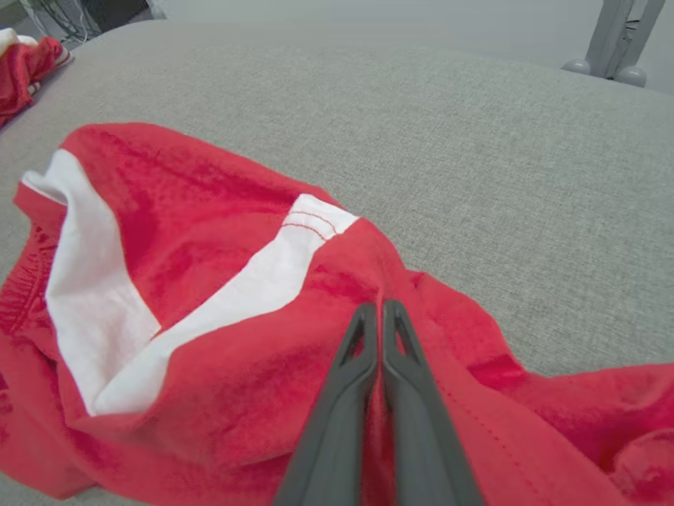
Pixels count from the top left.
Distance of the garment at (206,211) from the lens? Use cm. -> 17.2 cm
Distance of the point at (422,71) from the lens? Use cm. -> 28.2 cm
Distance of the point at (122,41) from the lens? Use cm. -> 45.9 cm
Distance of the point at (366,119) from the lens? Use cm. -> 24.7 cm
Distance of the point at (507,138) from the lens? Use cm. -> 21.1 cm
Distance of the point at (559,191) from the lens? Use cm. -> 17.7 cm
